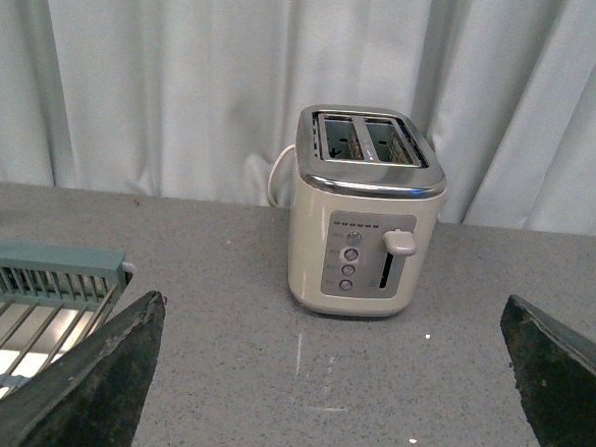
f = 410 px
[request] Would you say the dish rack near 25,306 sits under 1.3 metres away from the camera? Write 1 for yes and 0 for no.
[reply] 1
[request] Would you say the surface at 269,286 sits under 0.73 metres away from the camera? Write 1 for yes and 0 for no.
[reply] 1
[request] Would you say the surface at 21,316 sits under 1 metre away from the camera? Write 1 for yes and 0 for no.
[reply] 1
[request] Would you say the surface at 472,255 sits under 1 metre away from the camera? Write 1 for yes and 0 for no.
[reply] 1
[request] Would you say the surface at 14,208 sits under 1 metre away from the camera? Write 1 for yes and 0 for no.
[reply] 1
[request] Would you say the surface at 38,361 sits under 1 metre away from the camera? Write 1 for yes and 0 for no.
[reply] 1
